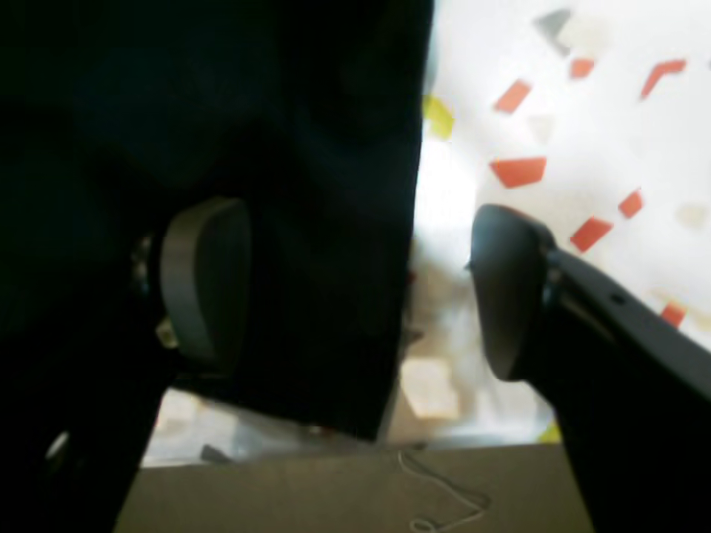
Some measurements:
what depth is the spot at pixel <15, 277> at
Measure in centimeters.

That's 10.9cm.

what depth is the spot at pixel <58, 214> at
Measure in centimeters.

That's 10.5cm.

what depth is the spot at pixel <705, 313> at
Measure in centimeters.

That's 10.8cm.

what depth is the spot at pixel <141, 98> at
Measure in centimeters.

That's 10.5cm.

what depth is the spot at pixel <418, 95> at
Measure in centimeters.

That's 10.0cm.

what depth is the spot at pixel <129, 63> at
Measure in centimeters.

That's 10.5cm.

